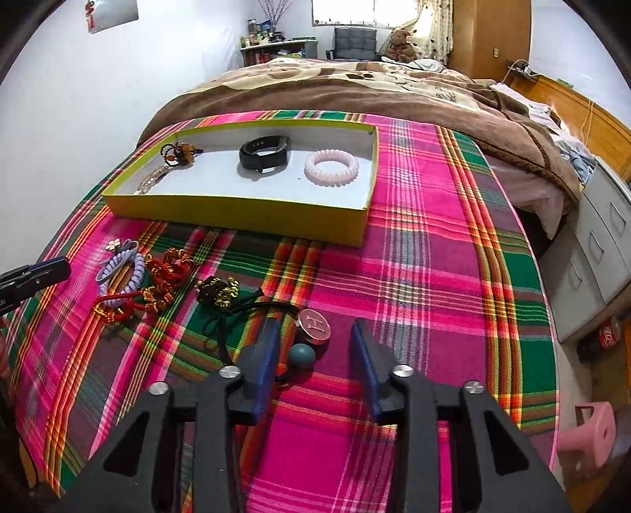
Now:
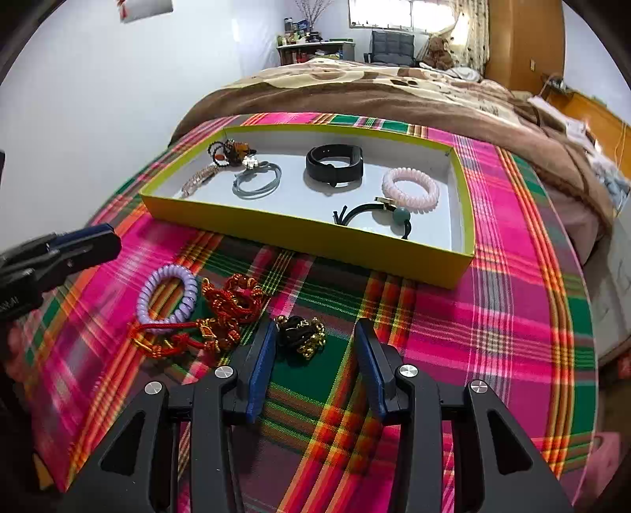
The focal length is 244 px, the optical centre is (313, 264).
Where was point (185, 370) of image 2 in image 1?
[132, 331]
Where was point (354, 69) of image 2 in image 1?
[312, 66]
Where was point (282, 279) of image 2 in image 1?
[209, 250]
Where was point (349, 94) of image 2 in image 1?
[303, 90]
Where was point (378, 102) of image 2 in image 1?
[329, 96]
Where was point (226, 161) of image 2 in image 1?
[175, 161]
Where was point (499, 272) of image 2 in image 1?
[416, 230]
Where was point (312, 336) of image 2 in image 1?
[224, 289]
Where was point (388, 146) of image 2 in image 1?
[317, 132]
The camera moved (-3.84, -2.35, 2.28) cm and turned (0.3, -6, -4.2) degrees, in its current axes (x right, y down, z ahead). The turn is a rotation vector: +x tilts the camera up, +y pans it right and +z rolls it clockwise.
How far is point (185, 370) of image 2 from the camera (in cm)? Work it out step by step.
Match in image 1: (132, 331)
Lens distortion: too large to triangulate
Estimated depth ≈ 11.7 cm
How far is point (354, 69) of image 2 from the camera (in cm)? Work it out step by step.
Match in image 1: (312, 66)
Lens distortion: too large to triangulate
Estimated depth ≈ 96.4 cm
